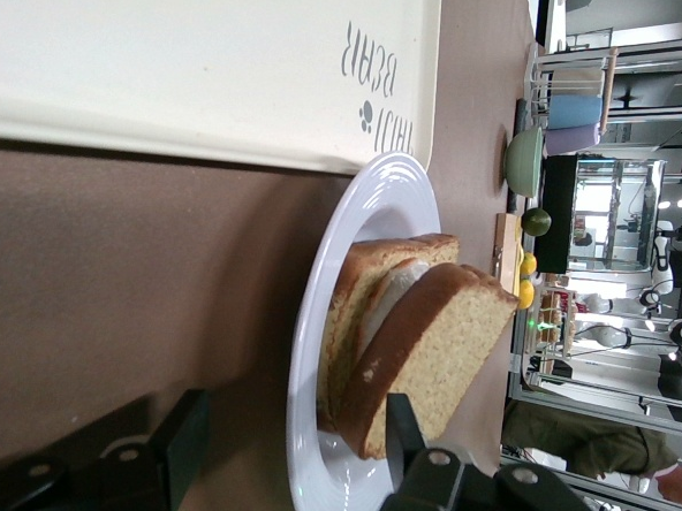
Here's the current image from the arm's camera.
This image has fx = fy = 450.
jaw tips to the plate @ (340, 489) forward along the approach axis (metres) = 0.059
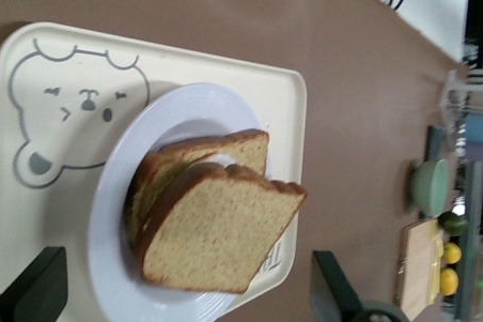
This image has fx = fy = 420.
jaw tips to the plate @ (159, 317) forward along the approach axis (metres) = 0.168
